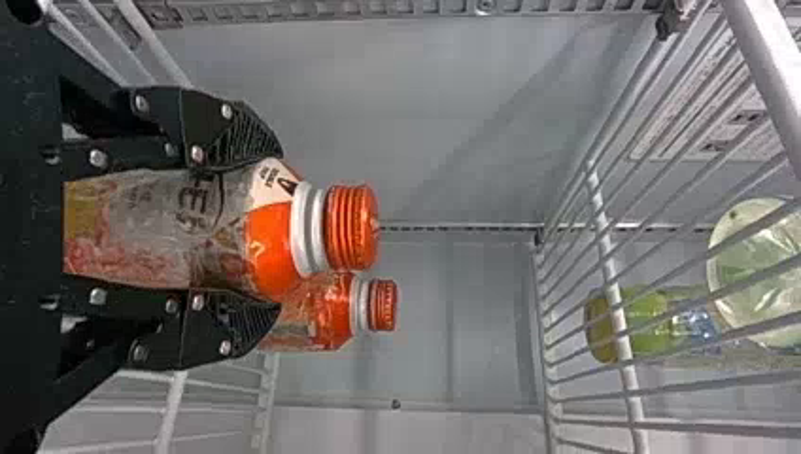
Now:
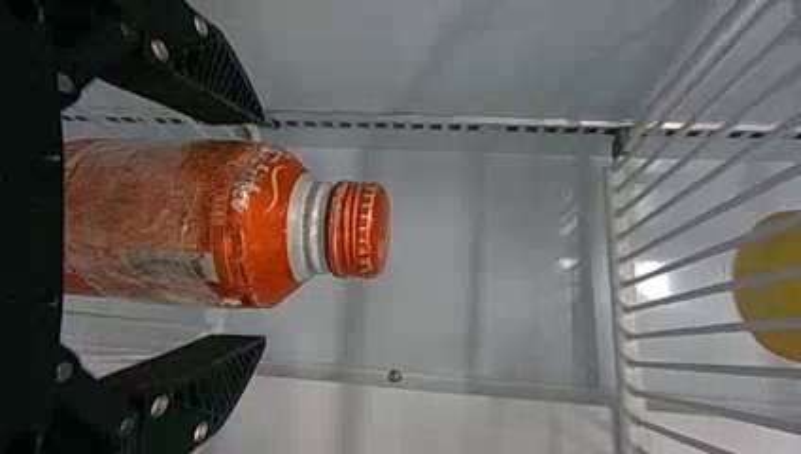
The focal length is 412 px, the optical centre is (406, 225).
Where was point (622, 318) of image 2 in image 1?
[545, 354]
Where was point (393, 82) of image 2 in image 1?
[391, 205]
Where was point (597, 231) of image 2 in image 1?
[530, 295]
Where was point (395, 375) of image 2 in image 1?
[396, 403]
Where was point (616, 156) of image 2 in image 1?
[537, 244]
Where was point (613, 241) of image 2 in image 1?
[539, 301]
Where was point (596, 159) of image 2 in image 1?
[525, 247]
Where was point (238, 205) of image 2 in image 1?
[328, 294]
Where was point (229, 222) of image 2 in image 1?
[324, 303]
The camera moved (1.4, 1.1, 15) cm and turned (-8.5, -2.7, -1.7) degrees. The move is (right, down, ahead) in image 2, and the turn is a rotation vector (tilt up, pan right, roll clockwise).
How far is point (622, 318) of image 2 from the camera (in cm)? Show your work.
Same point in image 1: (545, 354)
Lens distortion: small
Without the rotation = (545, 354) rotated by (8.5, 2.7, 1.7) degrees = (559, 295)
Disparity in x = 559 − 622 = -63 px
Pixels from centre = 559 − 406 = 153 px
Depth = (focal length × move right − pixels from centre × move ahead) / disparity = (412 × 1.4 − 153 × 15) / (-63) = (576.8 − 2295) / (-63) = -1718.2 / (-63) = 27.3 cm
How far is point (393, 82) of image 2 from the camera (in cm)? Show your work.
Same point in image 1: (391, 205)
Lens distortion: small
Without the rotation = (391, 205) rotated by (8.5, 2.7, 1.7) degrees = (412, 143)
Disparity in y = 143 − 82 = 61 px
Pixels from centre = 143 − 225 = -82 px
Depth = (focal length × move down − pixels from centre × move ahead) / disparity = (412 × 1.1 − (-82) × 15) / 61 = (453.2 − (-1230)) / 61 = 1683.2 / 61 = 27.6 cm
